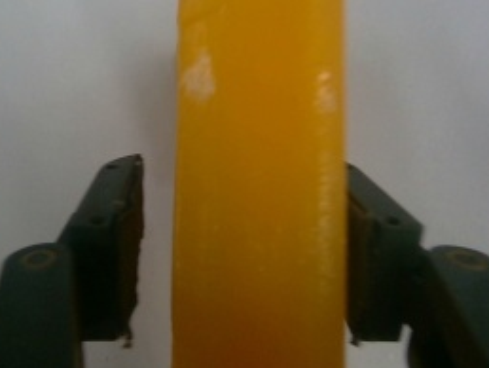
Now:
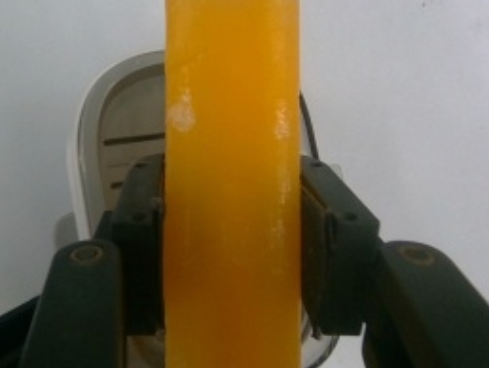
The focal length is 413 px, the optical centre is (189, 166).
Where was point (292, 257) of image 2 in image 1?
moved
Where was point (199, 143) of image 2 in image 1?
moved
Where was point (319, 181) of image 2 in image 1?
on the gripper
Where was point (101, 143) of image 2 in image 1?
moved
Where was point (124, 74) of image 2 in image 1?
out of view
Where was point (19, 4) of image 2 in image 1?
out of view
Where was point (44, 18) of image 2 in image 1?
out of view
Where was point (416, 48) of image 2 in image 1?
out of view
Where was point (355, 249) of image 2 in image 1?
on the gripper
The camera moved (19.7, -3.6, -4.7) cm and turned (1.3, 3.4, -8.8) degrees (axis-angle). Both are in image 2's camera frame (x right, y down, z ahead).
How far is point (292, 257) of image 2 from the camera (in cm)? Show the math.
Match in image 1: it moved, so can't triangulate
Depth by eye ~ 8.6 cm
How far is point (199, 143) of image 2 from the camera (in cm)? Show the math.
Match in image 1: it moved, so can't triangulate
Depth by eye ~ 8.6 cm
